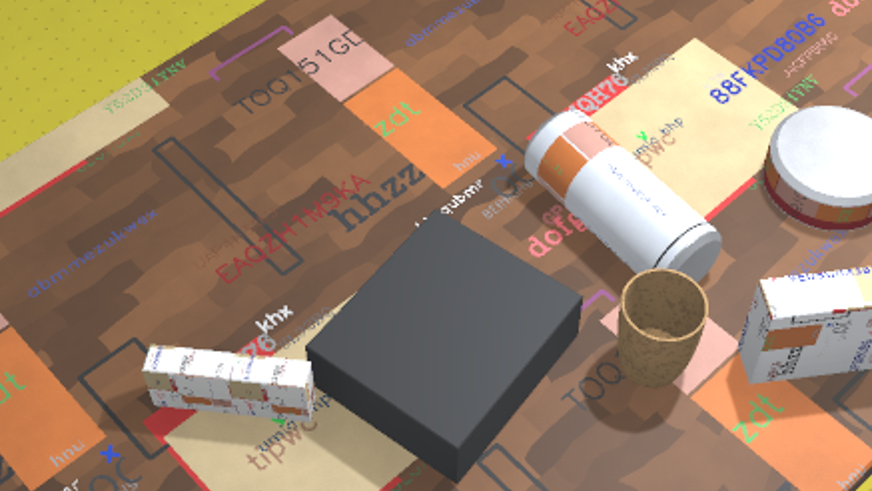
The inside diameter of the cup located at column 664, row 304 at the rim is 46 mm.
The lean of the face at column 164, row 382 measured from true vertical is 1°.
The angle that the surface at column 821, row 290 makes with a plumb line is 90°.
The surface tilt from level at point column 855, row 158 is 0°.
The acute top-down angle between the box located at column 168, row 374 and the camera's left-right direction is 7°.
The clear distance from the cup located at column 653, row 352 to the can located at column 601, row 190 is 13 mm.
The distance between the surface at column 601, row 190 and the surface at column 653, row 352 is 120 mm.
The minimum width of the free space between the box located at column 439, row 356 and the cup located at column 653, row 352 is 23 mm.
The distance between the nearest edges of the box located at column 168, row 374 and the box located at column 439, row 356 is 4 mm.
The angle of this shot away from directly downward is 36°.
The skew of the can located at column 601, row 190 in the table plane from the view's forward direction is 38°.
